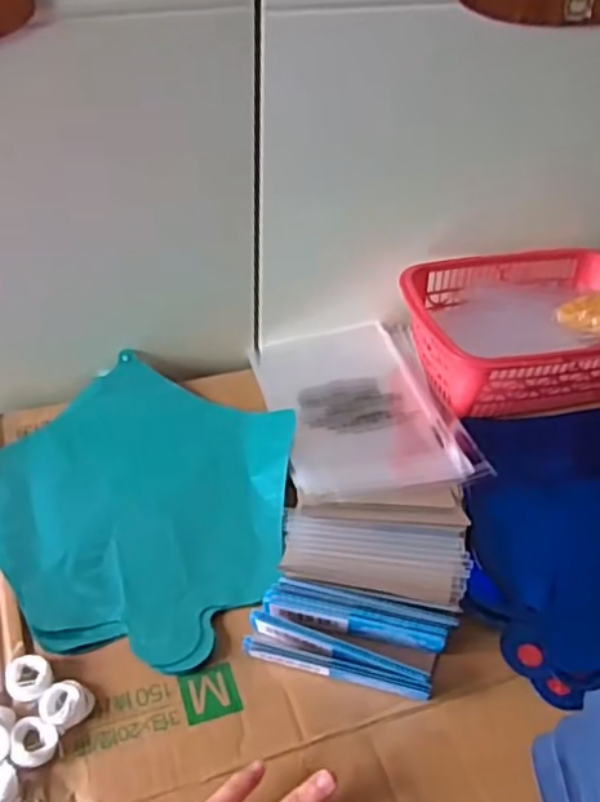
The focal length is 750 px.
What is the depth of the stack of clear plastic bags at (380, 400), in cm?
59.9
